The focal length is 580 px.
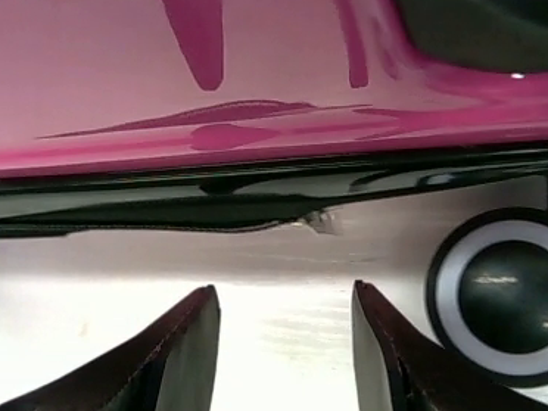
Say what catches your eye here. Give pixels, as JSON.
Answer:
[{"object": "white-rimmed wheel", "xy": [522, 296]}, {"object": "pink shell", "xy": [127, 13]}]

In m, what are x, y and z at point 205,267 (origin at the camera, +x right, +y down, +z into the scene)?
(-0.030, 0.028, 0.260)

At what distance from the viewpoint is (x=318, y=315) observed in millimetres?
241

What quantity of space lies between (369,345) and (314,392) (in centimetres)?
14.0

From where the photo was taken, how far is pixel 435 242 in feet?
0.737

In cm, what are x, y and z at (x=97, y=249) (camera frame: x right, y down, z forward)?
(-8.3, 2.1, 28.1)

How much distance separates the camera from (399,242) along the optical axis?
0.758 ft

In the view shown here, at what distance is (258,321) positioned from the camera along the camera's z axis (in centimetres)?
25.0

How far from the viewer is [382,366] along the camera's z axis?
0.297 feet

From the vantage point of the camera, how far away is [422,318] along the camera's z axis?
0.734 ft

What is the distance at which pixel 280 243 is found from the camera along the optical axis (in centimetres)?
24.9

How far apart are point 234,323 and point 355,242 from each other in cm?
6.4

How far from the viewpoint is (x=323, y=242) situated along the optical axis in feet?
0.795
